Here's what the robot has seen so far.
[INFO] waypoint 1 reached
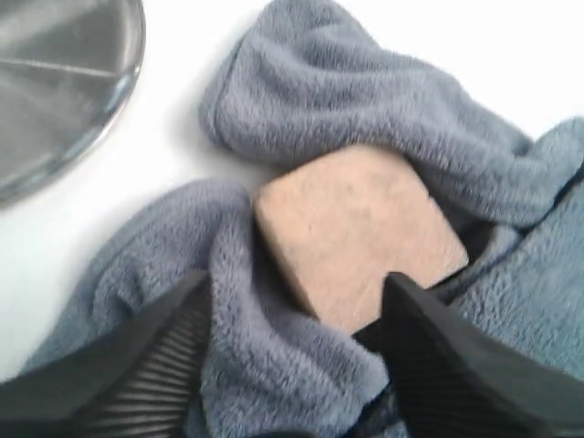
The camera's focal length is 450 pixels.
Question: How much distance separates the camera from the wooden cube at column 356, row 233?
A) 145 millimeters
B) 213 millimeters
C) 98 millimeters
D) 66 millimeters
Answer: B

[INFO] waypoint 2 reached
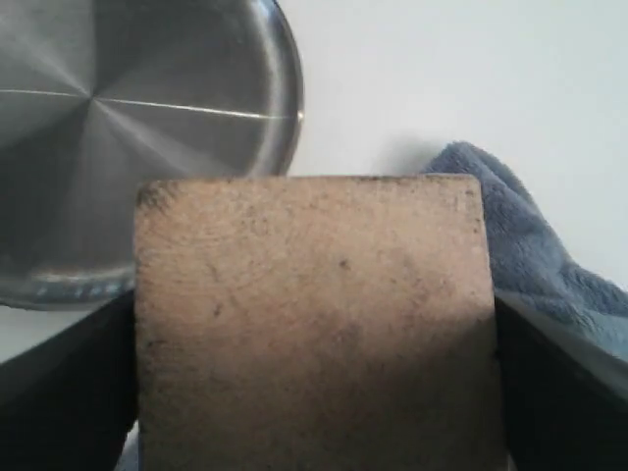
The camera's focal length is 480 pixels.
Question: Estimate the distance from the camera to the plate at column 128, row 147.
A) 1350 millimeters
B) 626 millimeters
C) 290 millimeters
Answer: C

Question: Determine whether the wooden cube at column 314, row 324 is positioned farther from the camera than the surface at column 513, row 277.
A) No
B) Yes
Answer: A

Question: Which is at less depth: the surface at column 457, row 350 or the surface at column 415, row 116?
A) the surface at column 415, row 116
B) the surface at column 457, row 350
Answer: B

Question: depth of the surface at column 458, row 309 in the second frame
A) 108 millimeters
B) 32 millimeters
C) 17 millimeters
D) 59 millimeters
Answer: A

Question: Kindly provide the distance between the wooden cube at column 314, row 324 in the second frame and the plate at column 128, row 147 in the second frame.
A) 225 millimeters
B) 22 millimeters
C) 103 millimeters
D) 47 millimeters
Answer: A

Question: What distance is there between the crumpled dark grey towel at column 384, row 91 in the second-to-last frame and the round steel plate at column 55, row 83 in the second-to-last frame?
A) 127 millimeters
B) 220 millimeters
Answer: B

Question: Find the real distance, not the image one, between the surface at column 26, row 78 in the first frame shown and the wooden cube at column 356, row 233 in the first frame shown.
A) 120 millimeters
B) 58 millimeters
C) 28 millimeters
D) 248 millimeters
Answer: D

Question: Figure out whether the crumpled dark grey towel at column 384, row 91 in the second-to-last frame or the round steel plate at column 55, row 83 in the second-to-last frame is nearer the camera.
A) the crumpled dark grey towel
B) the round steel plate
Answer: A

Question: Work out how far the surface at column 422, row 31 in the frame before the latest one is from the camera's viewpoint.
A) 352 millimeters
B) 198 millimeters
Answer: A

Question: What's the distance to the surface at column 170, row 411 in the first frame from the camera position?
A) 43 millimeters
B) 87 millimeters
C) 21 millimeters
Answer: B

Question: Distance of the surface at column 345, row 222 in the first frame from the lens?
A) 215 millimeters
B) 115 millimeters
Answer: A

